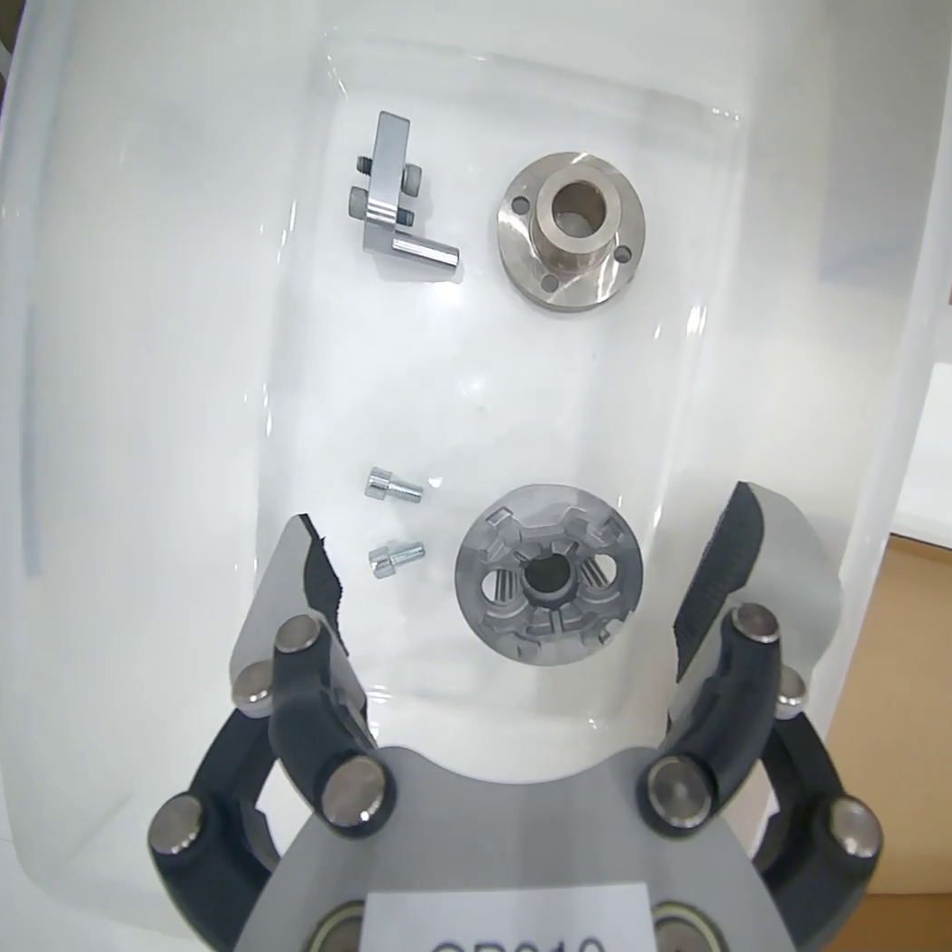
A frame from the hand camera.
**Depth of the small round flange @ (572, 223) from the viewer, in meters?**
0.161m

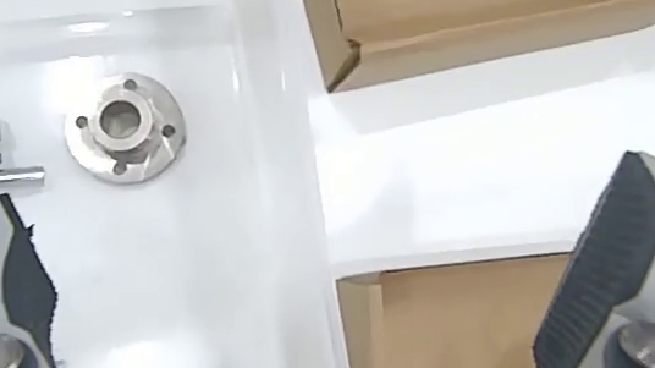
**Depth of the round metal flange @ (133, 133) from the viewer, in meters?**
0.278m

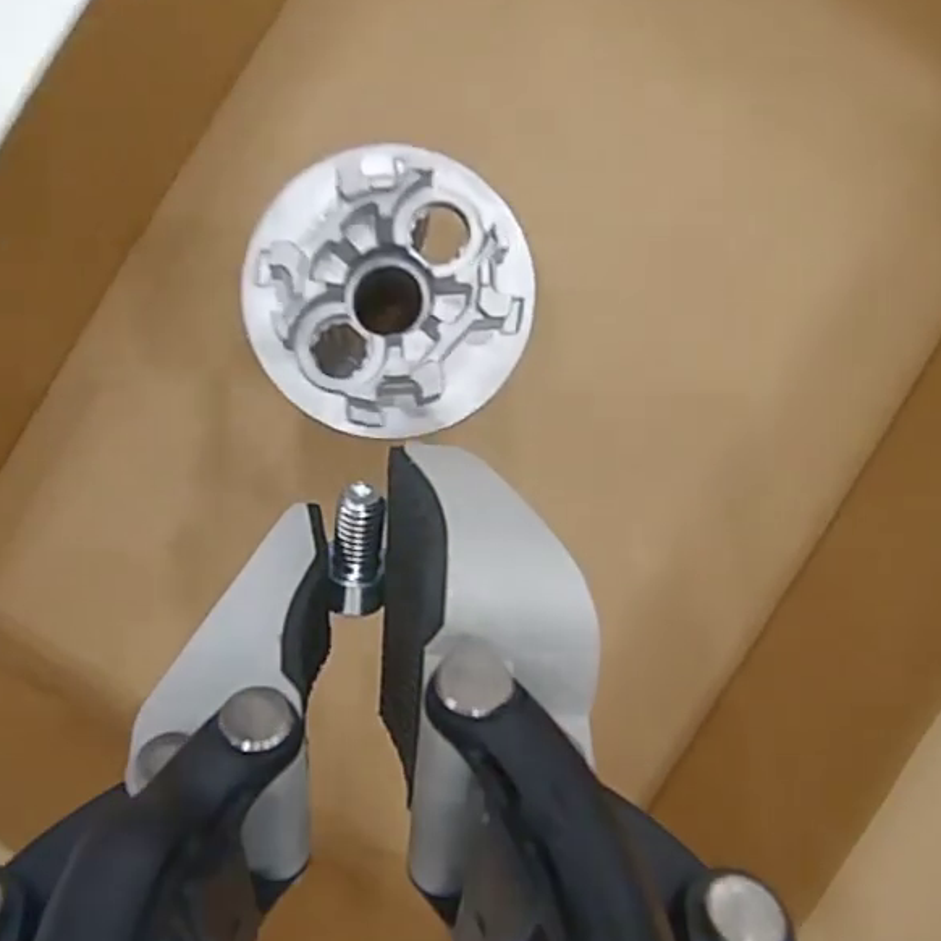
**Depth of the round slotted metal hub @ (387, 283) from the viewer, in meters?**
0.154m

